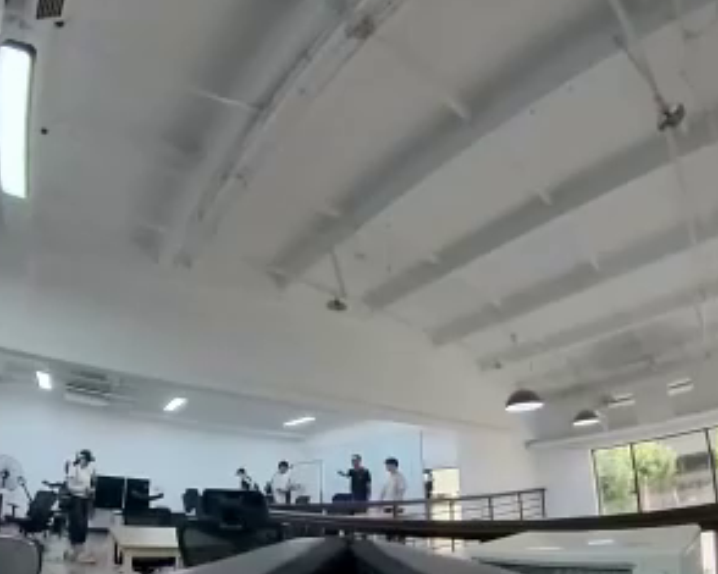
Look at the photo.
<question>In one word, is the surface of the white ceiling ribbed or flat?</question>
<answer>Ribbed</answer>
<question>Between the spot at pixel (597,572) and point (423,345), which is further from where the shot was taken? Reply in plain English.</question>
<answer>Point (423,345), by depth.</answer>
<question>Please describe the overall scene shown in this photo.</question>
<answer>The photo shows a spacious indoor room, resembling an office or workshop, viewed from a low angle so that the pale ceiling fills most of the frame. Several people are standing in the lower part of the view among desks, chairs and monitors. A railing runs across the lower area, and windows on the right reveal greenery outside.</answer>
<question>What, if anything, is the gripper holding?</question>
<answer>The gripper does not appear to be holding anything.</answer>
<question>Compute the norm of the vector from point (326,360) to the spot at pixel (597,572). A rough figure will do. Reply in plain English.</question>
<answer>About 4.4 metres, straight-line.</answer>
